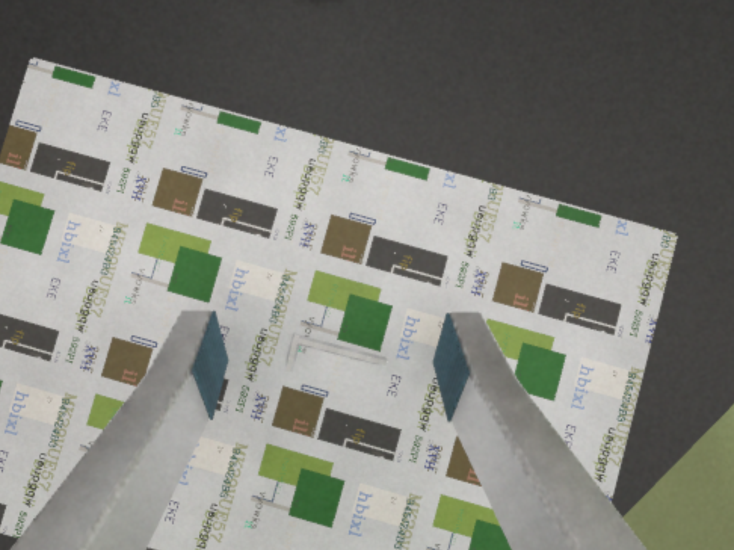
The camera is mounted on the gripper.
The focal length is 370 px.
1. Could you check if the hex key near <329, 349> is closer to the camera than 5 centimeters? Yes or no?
No.
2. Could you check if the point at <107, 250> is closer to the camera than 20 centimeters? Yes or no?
Yes.
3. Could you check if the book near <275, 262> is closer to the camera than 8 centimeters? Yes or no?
No.
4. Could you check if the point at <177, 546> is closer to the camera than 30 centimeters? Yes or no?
Yes.
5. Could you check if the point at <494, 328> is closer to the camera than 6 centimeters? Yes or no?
No.
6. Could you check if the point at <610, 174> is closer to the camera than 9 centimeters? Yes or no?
No.
